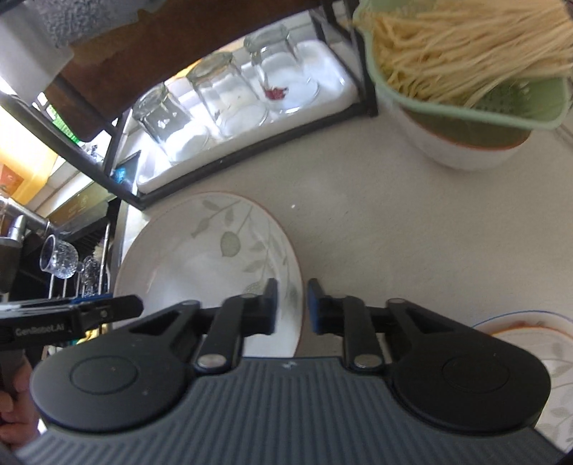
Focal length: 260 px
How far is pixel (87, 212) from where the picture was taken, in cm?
Its depth is about 35.7 cm.
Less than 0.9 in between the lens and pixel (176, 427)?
no
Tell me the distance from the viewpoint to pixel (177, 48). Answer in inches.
Approximately 8.4 in.
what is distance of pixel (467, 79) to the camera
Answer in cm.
The camera is 11.3 cm from pixel (467, 79).
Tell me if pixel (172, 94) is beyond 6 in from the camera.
yes
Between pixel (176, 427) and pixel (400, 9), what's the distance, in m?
I get 0.217 m.
